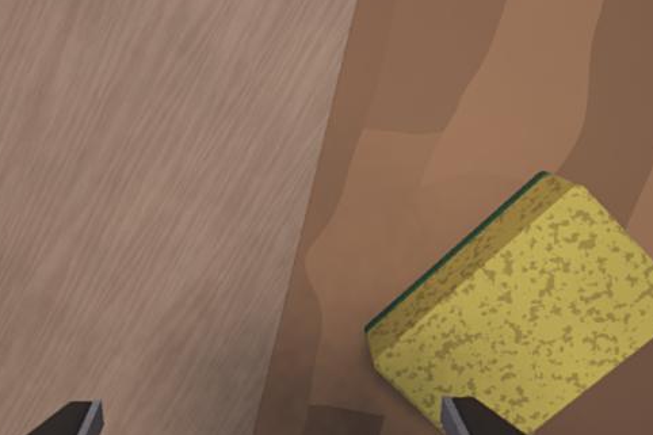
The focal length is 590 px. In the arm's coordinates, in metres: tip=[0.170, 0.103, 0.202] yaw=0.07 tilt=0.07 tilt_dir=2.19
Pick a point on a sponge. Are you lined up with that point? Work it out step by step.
Sponge: pixel (524, 309)
Going straight down, the gripper lands at: (281, 224)
Error right in the picture: about 0.096 m
Error up in the picture: about -0.025 m
Picture right, in the arm's axes = (cos(yaw), sin(yaw)) = (cos(0.07), sin(0.07)) = (0.998, 0.070)
Picture up, in the arm's axes = (-sin(yaw), cos(yaw)) = (-0.070, 0.998)
Move = error right * picture right + error up * picture up = 0.096 * (0.998, 0.070) + (-0.025) * (-0.070, 0.998) = (0.098, -0.018) m
New position = tip + move = (0.170, 0.103) + (0.098, -0.018) = (0.268, 0.085) m
Length of the move = sqrt(0.098^2 + (-0.018)^2) = 0.100 m
Lined up (within 0.02 m)? 0.100 >= 0.02, so no
